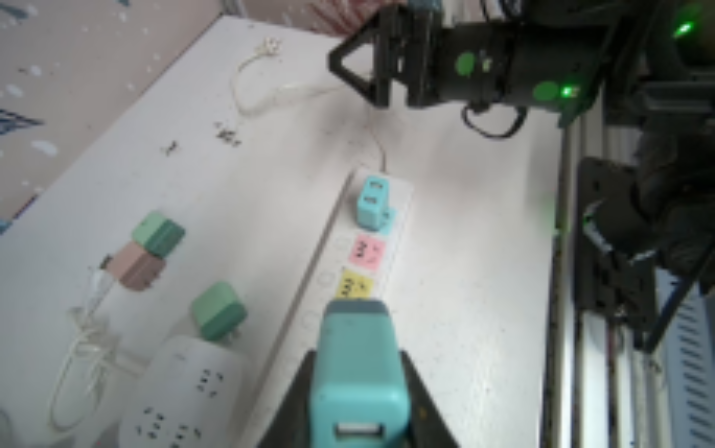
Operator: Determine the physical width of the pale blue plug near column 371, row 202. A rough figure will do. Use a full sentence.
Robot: The span of the pale blue plug near column 371, row 202 from edge to edge is 32 millimetres.
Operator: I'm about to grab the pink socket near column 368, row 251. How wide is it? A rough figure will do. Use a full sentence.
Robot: The real width of the pink socket near column 368, row 251 is roughly 35 millimetres.
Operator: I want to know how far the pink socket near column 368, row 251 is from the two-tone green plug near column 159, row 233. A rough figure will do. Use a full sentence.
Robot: The actual distance between the pink socket near column 368, row 251 and the two-tone green plug near column 159, row 233 is close to 262 millimetres.
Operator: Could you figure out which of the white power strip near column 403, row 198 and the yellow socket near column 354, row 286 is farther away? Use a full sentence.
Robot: Measured from the camera, the farther of the white power strip near column 403, row 198 and the yellow socket near column 354, row 286 is the white power strip.
